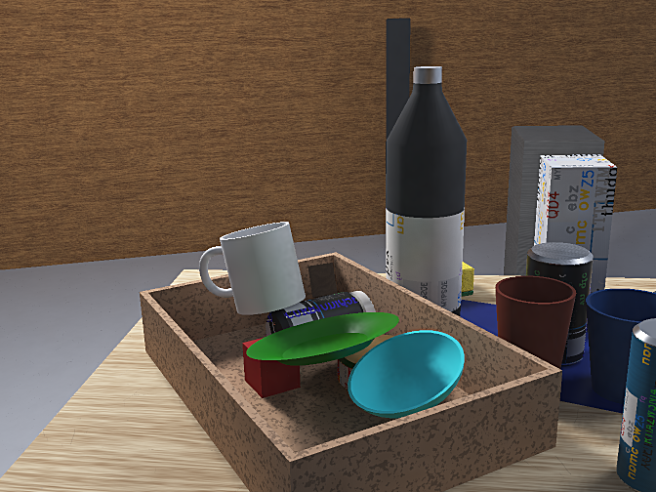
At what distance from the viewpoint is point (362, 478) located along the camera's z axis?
0.541m

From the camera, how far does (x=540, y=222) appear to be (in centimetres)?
87.9

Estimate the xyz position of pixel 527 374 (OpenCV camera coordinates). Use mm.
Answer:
(177, 114, 650)

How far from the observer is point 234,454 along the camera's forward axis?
609 mm

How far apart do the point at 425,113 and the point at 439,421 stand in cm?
34.6

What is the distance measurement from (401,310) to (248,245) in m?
0.188

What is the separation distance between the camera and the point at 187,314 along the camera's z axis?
2.778ft

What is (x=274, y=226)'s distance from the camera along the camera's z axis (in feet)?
2.733

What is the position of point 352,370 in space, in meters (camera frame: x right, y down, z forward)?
(0.024, 0.120, 0.698)

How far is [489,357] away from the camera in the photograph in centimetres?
69.3

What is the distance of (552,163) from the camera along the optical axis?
0.835 metres

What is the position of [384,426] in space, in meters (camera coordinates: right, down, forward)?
(0.042, 0.135, 0.545)

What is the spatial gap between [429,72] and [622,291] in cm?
30.1

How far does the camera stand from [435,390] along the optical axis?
26.12 inches

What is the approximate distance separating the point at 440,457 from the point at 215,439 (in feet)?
0.675

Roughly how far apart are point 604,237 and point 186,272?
59.3 centimetres

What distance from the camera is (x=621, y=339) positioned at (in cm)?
68.6

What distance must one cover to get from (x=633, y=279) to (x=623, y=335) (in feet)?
1.258
